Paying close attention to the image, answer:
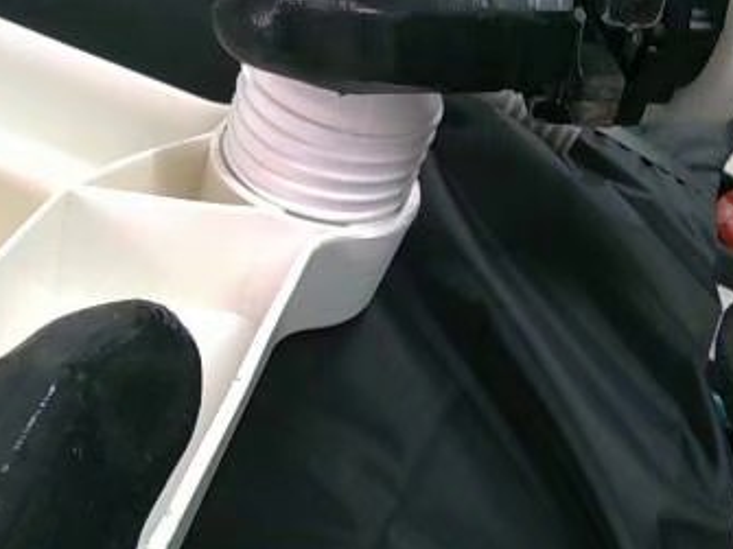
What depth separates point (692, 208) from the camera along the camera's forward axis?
1.116 feet

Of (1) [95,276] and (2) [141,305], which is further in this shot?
(1) [95,276]

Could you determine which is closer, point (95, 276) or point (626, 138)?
point (95, 276)

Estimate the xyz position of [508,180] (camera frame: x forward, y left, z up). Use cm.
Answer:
(29.9, -4.8, 3.2)

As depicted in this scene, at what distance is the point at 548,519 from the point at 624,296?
91 millimetres

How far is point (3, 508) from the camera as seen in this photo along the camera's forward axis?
62 mm

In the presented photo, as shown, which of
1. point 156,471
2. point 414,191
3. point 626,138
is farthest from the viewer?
point 626,138

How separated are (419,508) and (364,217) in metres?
0.074

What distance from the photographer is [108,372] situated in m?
0.080

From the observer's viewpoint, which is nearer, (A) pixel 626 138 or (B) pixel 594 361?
(B) pixel 594 361

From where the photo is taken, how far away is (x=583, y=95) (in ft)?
0.635

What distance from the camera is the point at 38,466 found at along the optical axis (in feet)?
0.219

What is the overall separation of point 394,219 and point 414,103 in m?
0.034

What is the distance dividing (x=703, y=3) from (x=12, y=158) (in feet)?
0.562

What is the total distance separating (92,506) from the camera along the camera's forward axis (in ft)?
0.243

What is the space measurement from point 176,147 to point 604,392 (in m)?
0.139

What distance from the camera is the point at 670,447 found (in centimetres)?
25.6

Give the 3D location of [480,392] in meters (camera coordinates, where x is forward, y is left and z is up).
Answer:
(0.244, -0.032, -0.032)

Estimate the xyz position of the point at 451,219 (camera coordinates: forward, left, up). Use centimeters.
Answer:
(28.3, -2.8, 1.8)

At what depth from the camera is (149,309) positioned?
94mm

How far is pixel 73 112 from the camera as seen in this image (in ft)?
0.771

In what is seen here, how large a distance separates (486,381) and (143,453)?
17.0cm

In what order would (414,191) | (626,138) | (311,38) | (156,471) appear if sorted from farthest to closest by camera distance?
(626,138), (414,191), (311,38), (156,471)
